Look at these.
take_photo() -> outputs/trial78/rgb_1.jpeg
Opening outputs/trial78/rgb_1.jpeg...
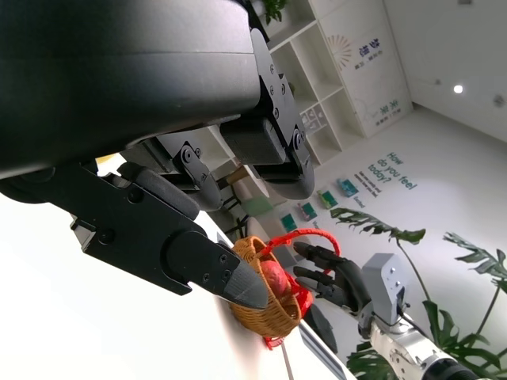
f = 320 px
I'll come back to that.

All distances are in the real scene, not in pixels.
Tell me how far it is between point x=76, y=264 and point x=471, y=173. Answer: 3.59 m.
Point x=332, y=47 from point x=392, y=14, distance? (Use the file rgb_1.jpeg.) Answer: 0.70 m.
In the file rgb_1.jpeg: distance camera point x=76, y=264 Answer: 0.29 m.
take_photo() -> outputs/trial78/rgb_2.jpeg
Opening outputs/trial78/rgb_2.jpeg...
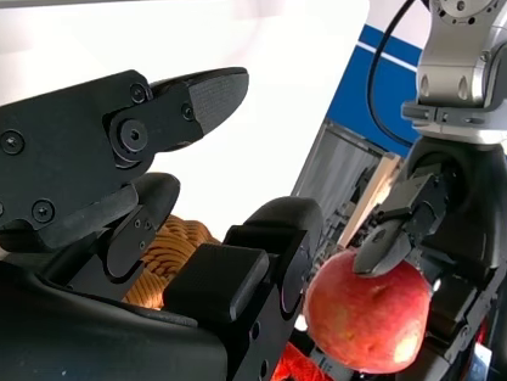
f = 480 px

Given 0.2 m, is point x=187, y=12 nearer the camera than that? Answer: No.
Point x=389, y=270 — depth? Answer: 0.29 m.
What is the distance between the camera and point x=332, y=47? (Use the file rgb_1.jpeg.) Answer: 3.55 m.
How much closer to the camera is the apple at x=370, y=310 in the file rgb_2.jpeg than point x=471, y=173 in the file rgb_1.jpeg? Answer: 2.78 m.
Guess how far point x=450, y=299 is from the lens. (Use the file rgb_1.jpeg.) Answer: 2.45 m.
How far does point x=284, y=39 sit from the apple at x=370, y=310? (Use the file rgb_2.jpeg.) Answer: 0.25 m.
